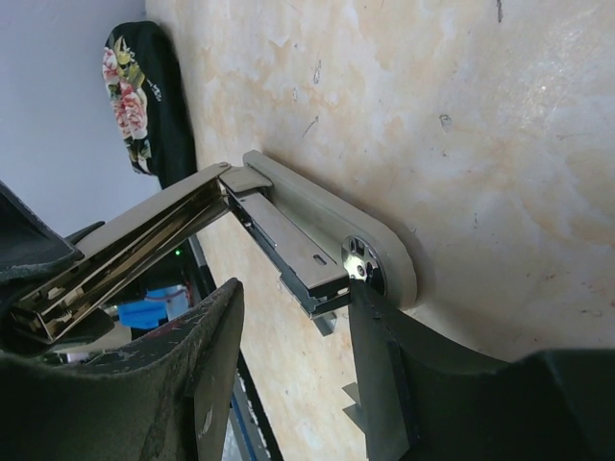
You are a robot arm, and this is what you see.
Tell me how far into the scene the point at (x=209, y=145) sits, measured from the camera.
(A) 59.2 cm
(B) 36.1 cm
B

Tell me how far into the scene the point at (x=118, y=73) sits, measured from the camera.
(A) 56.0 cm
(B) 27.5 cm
A

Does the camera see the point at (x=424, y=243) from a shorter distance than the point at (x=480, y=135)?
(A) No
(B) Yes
A

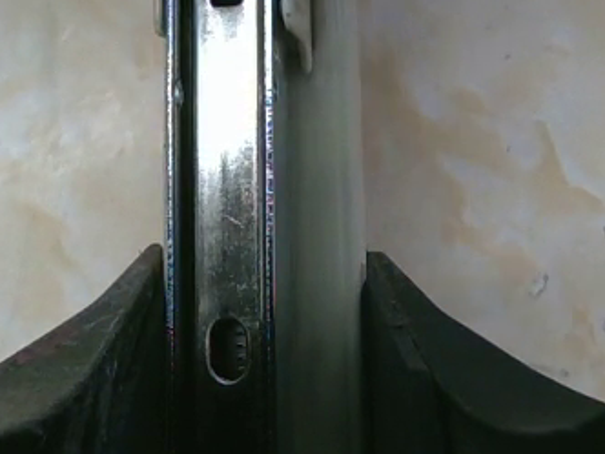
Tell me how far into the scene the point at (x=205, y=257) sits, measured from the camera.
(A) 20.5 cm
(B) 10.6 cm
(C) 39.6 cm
B

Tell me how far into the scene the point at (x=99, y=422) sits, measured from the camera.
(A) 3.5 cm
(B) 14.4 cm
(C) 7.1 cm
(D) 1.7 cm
C

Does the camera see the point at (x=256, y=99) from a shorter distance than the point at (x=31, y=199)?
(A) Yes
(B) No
A

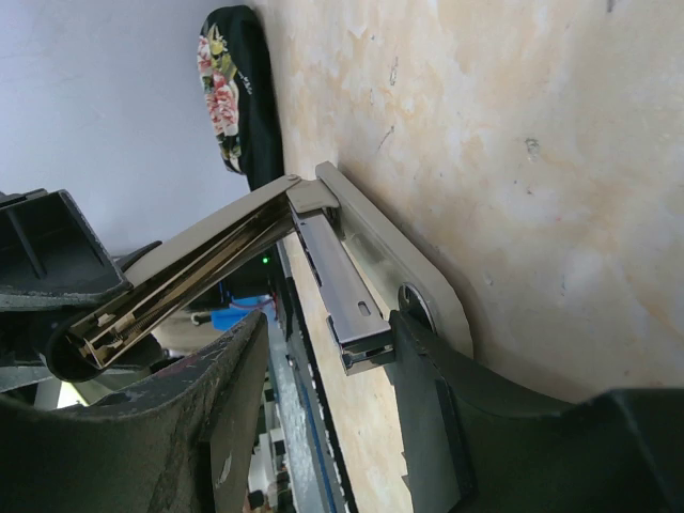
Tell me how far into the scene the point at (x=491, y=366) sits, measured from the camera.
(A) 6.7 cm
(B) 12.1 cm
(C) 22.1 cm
B

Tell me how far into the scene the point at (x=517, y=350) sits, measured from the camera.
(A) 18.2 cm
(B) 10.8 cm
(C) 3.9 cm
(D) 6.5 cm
B

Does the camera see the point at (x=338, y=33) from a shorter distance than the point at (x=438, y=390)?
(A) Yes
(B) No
B

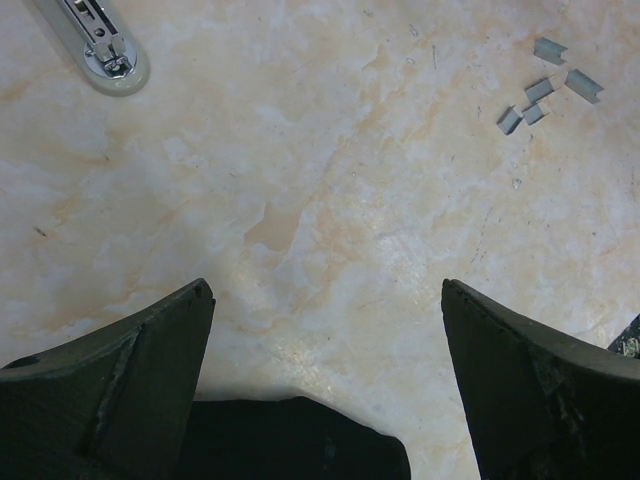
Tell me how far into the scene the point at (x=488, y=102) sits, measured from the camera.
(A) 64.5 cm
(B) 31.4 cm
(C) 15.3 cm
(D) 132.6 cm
B

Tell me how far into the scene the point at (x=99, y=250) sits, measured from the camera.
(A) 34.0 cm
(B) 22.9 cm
B

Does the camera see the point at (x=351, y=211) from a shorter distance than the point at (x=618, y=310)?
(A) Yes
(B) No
A

